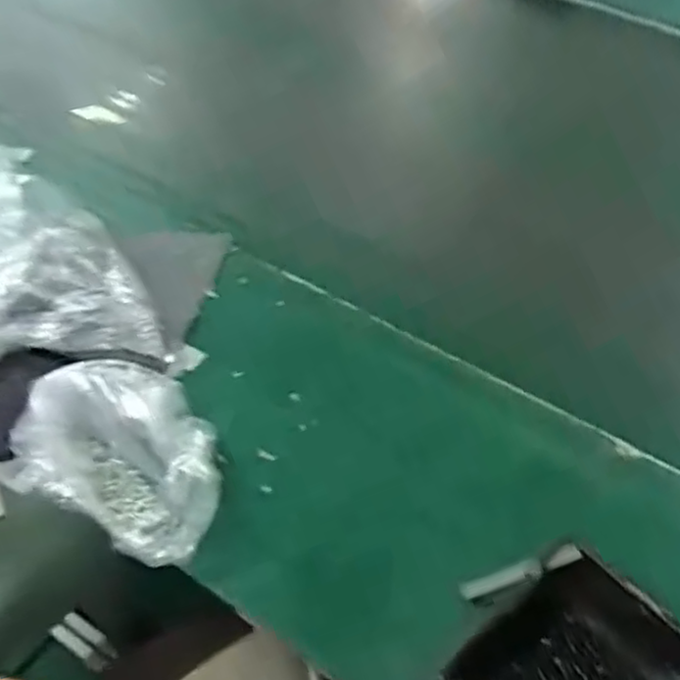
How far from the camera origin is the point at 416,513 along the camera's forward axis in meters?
0.537

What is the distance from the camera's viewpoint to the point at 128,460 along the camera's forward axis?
56.3 cm

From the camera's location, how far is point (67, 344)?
0.623 meters

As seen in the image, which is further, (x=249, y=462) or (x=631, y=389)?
(x=631, y=389)

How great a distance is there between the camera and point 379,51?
1634 millimetres

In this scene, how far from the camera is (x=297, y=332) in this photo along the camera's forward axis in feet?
2.190

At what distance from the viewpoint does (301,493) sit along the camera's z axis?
1.825 ft

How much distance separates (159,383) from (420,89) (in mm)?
1374

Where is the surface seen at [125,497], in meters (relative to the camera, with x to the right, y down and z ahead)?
(-0.160, 0.119, 0.545)

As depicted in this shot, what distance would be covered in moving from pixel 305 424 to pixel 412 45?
126.0 cm

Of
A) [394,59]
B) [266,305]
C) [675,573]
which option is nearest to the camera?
[675,573]

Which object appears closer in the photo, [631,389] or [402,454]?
[402,454]

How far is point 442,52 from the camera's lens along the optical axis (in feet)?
5.368

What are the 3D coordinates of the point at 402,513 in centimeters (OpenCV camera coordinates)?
(4.8, 13.3, 53.8)

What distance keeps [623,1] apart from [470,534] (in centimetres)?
114.7

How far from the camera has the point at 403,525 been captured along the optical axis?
53.1 cm

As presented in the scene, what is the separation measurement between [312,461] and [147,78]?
5.160 feet

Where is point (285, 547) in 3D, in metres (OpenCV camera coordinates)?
(-0.040, 0.154, 0.524)

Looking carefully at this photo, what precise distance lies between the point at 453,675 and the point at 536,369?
371mm

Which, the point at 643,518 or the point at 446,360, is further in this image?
the point at 446,360

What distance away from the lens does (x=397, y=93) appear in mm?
1763

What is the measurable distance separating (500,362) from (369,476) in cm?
22.2

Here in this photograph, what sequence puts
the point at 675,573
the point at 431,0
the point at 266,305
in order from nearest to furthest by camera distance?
1. the point at 675,573
2. the point at 266,305
3. the point at 431,0
